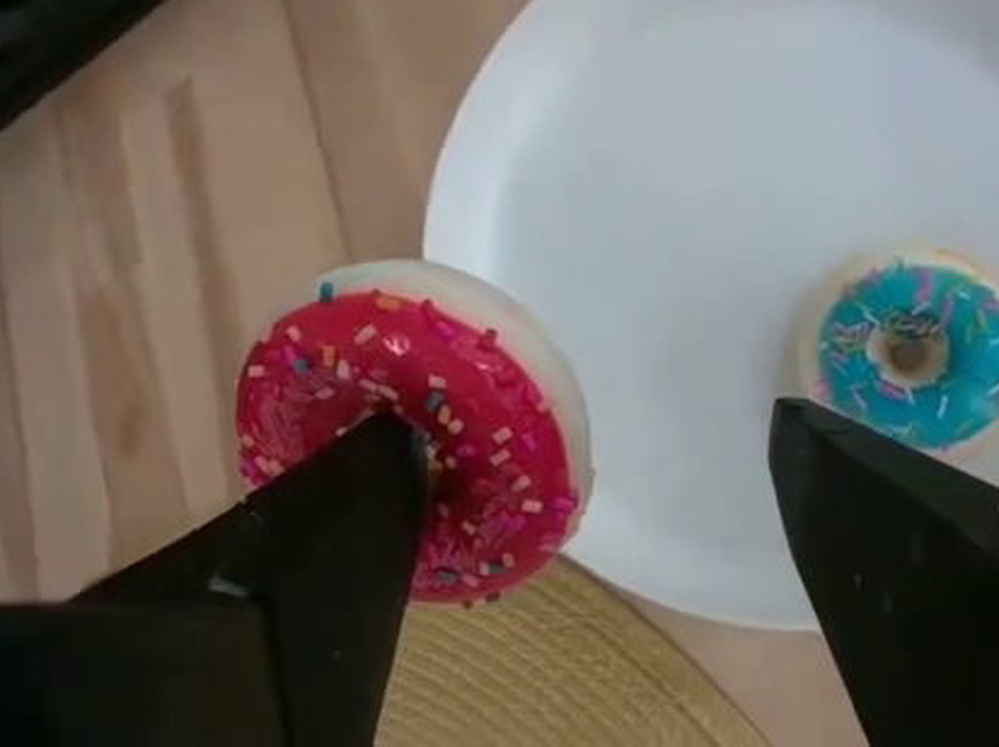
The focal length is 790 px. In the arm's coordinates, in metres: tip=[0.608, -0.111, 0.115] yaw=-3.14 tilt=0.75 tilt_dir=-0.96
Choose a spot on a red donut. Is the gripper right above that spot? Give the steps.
Red donut: at (494, 438)
Going straight down, the gripper lands at: (615, 441)
Offset right in the image: about -0.007 m
Offset up in the image: about -0.001 m
Image right, in the arm's axes = (cos(yaw), sin(yaw)) = (cos(-3.14), sin(-3.14)) = (-1.000, -0.002)
Image up, in the arm's axes = (-sin(yaw), cos(yaw)) = (0.002, -1.000)
Move = offset right * image right + offset up * image up = -0.007 * (-1.000, -0.002) + (-0.001) * (0.002, -1.000) = (0.007, 0.001) m
New position = tip + move = (0.608, -0.111) + (0.007, 0.001) = (0.615, -0.110) m
Distance to move = sqrt(0.007^2 + 0.001^2) = 0.007 m
Lined up (within 0.02 m)? 0.007 < 0.02, so yes
